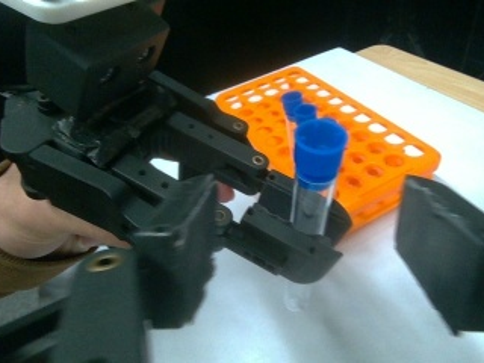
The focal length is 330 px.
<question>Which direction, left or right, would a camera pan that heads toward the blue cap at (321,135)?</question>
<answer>right</answer>
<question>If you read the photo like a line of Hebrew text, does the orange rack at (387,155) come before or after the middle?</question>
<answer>before</answer>
